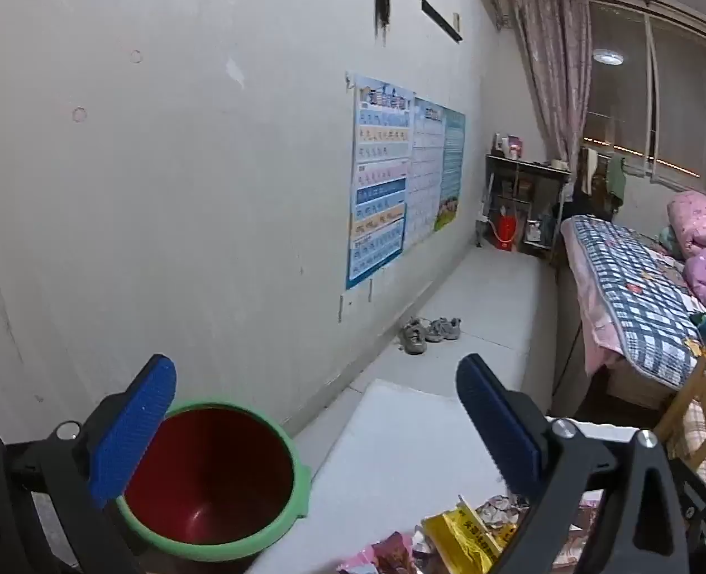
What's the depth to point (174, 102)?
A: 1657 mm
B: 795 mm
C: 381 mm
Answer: C
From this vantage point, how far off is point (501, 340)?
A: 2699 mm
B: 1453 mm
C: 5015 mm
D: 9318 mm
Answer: B
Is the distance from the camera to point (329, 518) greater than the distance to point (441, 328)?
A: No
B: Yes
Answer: A
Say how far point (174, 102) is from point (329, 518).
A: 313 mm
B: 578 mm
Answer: B
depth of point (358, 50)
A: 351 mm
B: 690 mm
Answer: B
